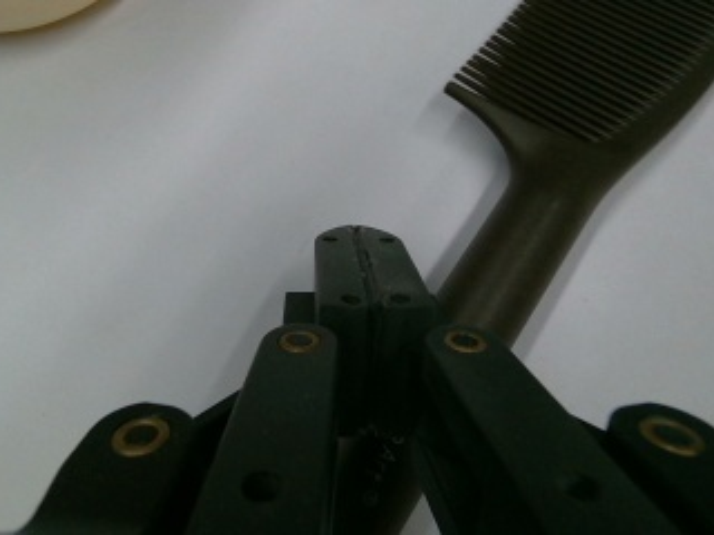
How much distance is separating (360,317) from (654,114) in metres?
0.096

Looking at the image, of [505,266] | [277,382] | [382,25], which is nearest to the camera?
[277,382]

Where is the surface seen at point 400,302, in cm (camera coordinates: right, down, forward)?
(0.7, 0.6, 8.2)

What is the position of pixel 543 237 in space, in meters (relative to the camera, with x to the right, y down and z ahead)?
(0.039, -0.006, 0.105)

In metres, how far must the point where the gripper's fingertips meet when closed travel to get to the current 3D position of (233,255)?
0.033

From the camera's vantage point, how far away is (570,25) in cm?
12.3

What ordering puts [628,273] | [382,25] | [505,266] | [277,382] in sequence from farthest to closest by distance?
[382,25]
[628,273]
[505,266]
[277,382]

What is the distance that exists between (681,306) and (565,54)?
0.065m

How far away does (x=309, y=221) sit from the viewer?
12.2 cm

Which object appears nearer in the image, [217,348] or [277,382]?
[277,382]

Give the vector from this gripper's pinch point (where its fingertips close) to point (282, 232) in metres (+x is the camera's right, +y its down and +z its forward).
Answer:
(-0.020, -0.011, 0.008)

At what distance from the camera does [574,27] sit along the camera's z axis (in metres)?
0.123

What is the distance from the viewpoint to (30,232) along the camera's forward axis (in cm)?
12.0

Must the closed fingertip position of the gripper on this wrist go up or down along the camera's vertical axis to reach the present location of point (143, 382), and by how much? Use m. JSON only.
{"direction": "down", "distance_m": 0.025}

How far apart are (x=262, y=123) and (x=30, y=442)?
9.6cm

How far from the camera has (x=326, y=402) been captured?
0.196 ft

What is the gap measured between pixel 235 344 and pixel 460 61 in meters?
0.098

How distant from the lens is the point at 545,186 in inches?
4.13

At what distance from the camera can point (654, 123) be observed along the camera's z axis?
12.5cm

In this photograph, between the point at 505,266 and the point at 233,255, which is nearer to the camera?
the point at 505,266

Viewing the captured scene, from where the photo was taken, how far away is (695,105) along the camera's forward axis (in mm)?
131

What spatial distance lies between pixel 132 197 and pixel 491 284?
0.301 ft

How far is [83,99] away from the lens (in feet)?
0.434

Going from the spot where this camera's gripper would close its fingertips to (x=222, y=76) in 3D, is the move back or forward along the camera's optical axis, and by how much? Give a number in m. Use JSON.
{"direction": "forward", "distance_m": 0.022}

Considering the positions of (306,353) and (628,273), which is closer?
(306,353)

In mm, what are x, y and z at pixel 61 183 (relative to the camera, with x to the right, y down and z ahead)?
(-79, -22, 124)
